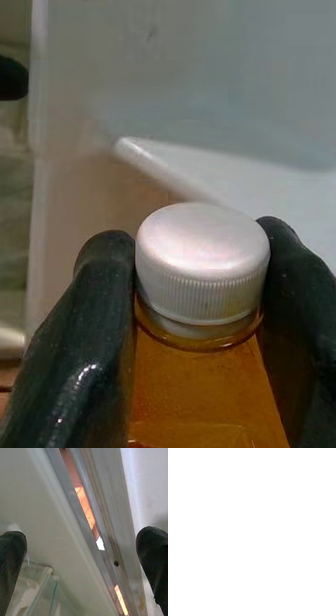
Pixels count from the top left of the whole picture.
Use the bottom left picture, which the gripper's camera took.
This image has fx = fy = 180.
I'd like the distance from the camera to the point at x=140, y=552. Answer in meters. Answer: Maybe 0.097 m.
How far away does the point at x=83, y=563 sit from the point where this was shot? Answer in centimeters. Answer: It's 26.4 cm away.
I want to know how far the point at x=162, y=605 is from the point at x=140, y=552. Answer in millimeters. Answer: 27 mm or so.
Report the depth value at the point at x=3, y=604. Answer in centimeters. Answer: Looks like 6.9 cm.
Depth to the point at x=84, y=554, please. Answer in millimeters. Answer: Approximately 249 mm.
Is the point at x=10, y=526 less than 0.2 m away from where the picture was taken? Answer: nope
